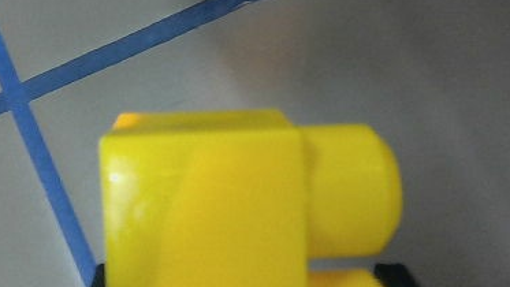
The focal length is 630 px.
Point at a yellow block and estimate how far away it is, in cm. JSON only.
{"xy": [205, 249], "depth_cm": 11.8}
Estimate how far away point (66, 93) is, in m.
0.308
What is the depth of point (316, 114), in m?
0.295
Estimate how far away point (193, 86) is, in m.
0.300
